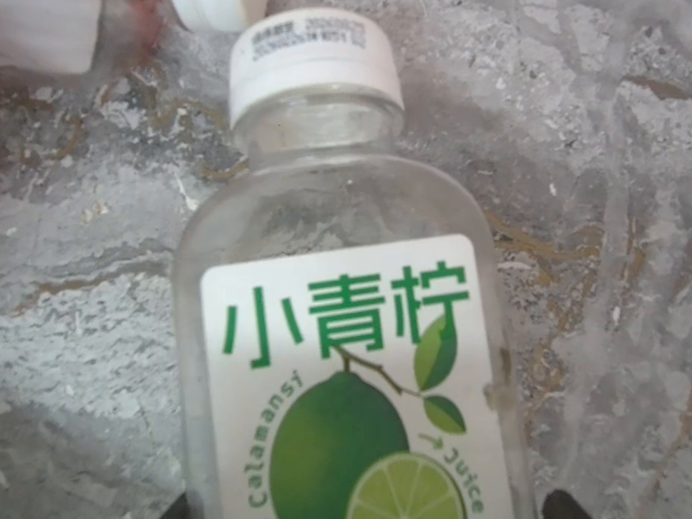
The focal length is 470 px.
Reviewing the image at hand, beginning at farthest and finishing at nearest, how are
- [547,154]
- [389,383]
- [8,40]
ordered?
1. [547,154]
2. [8,40]
3. [389,383]

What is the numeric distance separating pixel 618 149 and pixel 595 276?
0.119ft

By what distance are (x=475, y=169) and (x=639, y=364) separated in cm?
6.9

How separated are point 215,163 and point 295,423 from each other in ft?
0.280

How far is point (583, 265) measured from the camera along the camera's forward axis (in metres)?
0.129

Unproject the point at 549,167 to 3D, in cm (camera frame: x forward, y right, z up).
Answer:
(13.3, 6.0, 2.5)

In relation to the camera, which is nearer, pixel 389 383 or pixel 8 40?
pixel 389 383

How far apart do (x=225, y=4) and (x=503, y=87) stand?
0.260 ft

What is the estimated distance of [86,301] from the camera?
0.132 metres

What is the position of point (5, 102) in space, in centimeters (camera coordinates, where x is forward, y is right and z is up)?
(13.9, -9.7, 4.2)

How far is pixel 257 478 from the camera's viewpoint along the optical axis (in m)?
0.072

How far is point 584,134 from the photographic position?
133 mm

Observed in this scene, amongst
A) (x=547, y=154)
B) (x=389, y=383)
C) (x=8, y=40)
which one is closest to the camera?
(x=389, y=383)

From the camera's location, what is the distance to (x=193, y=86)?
0.138 meters

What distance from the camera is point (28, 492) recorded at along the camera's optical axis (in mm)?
127

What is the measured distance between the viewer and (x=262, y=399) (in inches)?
2.87

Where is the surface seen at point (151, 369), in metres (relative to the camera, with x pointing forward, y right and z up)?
(0.129, -0.052, -0.028)

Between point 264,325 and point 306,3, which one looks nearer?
point 264,325

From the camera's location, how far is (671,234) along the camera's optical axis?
130 mm

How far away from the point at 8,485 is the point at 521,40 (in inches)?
7.19

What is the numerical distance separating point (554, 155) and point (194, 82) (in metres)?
0.107

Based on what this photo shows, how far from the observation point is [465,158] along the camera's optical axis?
0.439ft

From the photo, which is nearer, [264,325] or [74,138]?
[264,325]
